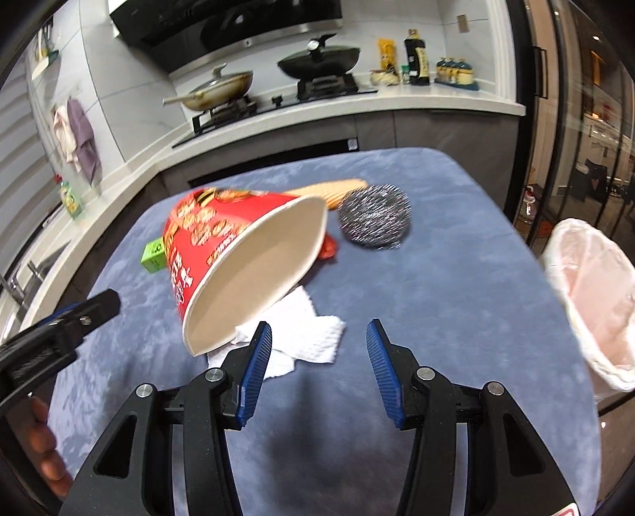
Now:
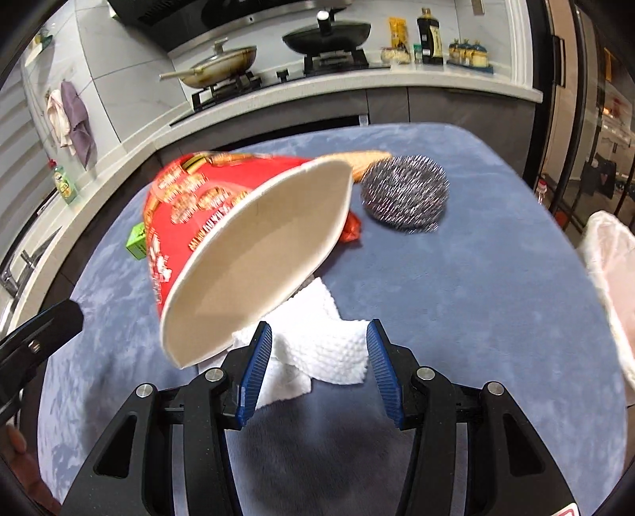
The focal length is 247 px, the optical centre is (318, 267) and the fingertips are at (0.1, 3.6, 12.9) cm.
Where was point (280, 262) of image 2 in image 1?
[271, 275]
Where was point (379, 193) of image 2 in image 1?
[350, 219]
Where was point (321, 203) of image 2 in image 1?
[303, 231]
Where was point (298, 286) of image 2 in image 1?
[285, 293]
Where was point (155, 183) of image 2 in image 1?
[174, 212]
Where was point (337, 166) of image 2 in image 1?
[315, 202]
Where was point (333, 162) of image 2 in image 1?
[312, 199]
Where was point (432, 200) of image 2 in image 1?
[393, 222]
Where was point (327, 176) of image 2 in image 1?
[307, 210]
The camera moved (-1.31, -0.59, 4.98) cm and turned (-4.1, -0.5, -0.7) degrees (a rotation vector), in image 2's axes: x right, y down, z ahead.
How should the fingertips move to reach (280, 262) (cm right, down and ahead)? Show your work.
In image 1: (271, 275)
Lens distortion: small
Corrected for the turn = (271, 275) rotated by (4.1, 0.5, 0.7) degrees = (273, 257)
Disparity in x = 273 - 280 = -7 px, too small to triangulate
Estimated depth ≈ 14.2 cm
Right of the camera = (x - centre x) · depth / focal length = (280 - 318) · 14.2 / 247 = -2.2 cm
Down from the camera = (y - centre y) · depth / focal length = (262 - 267) · 14.2 / 247 = -0.3 cm
From the fingertips = (right, down, depth) - fingertips = (-2.2, -0.3, 14.2) - (0.1, 3.6, 12.9) = (-2.3, -3.9, 1.3) cm
Is that point where the fingertips would close? no
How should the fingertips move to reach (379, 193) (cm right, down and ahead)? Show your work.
In image 1: (350, 219)
Lens distortion: small
Corrected for the turn = (350, 219) rotated by (4.1, 0.5, 0.7) degrees = (353, 201)
Disparity in x = 353 - 379 = -26 px
Pixels from centre = 353 - 318 = 35 px
Depth = (focal length · move right - pixels from centre · move ahead) / disparity = (247 · (-1.31) - 35 · 4.98) / (-26) = (-323.57 - 174.3) / (-26) = -497.87 / (-26) = 19.1 cm
Right of the camera ≈ 5.0 cm
Down from the camera ≈ -6.0 cm
From the fingertips = (right, down, depth) - fingertips = (5.0, -6.0, 19.1) - (0.1, 3.6, 12.9) = (4.9, -9.6, 6.2) cm
Is that point where the fingertips would close? no
